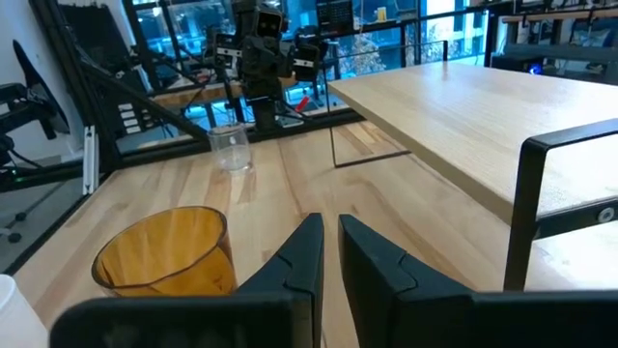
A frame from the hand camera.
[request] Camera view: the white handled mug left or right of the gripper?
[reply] left
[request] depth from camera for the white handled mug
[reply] 0.232 m
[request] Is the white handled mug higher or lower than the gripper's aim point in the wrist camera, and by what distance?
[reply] down 0.134 m
